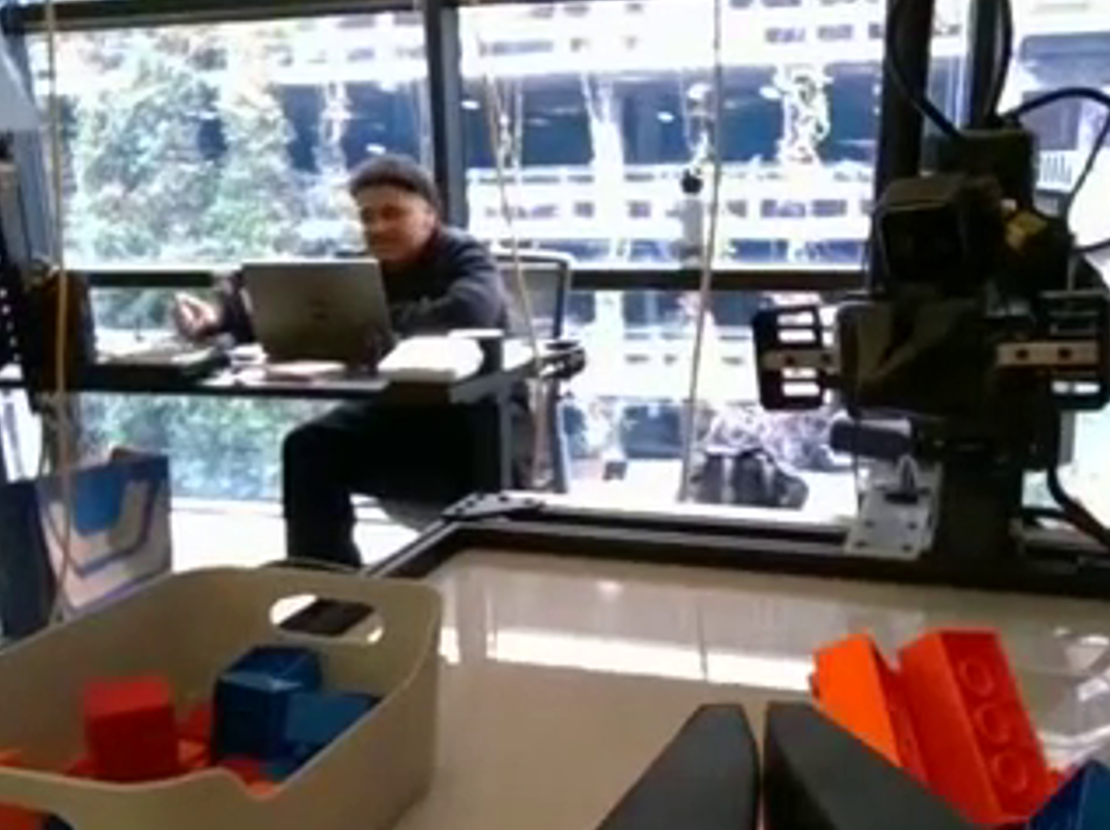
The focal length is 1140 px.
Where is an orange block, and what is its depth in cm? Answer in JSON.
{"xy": [856, 681], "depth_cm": 34.6}
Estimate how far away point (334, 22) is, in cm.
318.0
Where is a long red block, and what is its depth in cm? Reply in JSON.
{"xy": [996, 779], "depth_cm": 34.1}
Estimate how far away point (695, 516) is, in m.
0.85
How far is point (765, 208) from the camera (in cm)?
309.2
